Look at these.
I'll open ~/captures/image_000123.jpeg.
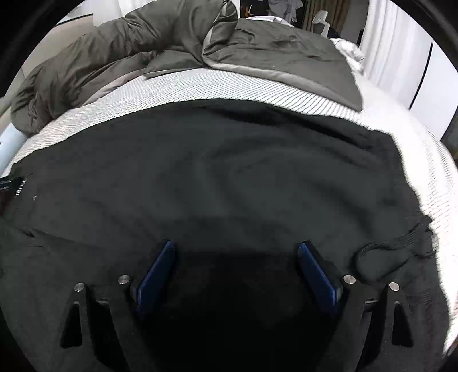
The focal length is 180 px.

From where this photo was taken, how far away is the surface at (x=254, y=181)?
14.5 centimeters
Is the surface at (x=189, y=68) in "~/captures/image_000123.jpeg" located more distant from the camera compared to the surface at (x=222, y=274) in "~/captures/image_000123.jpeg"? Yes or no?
yes
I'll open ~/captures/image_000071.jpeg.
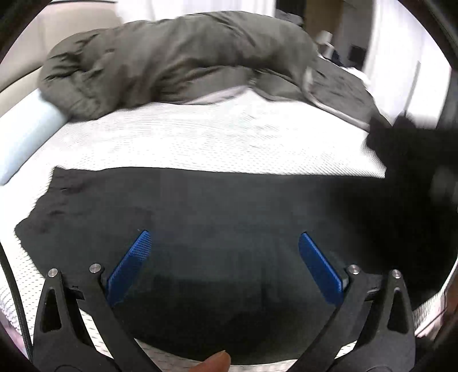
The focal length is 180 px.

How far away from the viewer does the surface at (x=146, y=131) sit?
35.4 centimeters
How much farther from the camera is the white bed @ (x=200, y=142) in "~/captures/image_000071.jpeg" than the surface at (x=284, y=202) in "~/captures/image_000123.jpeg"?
19.5 centimeters
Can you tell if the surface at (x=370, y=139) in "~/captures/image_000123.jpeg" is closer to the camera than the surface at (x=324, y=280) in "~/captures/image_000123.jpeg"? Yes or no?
no
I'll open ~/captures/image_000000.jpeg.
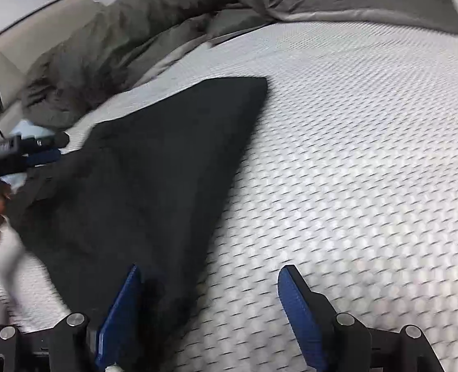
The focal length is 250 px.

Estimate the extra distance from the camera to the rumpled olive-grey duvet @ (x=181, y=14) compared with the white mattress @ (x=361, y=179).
55.6 centimeters
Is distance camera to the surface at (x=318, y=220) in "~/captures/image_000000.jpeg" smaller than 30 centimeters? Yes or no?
yes
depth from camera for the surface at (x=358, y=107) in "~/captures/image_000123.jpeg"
29.3 centimeters
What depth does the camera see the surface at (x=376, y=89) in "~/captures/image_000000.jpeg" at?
24.6 centimeters
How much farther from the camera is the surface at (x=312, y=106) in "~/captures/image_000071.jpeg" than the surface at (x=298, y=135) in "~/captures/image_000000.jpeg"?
33.6 centimeters
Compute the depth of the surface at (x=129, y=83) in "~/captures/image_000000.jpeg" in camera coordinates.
71.6 centimeters
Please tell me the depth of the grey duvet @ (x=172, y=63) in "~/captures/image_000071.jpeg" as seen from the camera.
41.1 centimeters
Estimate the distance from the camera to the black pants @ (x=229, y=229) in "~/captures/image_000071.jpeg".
19.2 centimeters
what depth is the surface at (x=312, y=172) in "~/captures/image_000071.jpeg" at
28.4 centimeters
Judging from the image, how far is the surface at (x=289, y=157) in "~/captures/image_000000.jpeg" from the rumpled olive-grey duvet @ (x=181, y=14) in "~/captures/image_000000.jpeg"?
79.8 centimeters
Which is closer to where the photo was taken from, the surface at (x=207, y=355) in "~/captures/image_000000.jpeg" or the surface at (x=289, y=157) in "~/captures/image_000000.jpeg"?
the surface at (x=207, y=355) in "~/captures/image_000000.jpeg"
